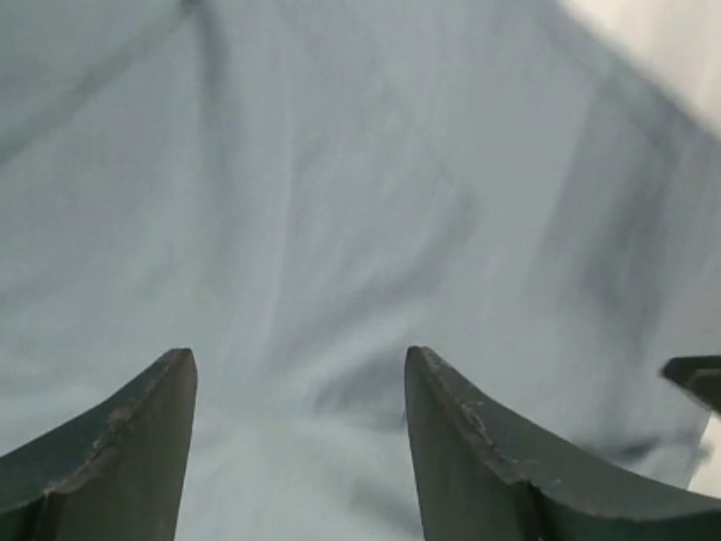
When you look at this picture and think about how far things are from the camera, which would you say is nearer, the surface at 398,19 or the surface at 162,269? The surface at 162,269.
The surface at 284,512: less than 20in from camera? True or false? True.
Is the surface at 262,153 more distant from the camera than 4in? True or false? True.
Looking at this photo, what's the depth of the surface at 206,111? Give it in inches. Roughly 9.5in.
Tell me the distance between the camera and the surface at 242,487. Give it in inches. Roughly 11.1in.
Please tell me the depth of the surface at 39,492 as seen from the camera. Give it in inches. Roughly 2.7in.
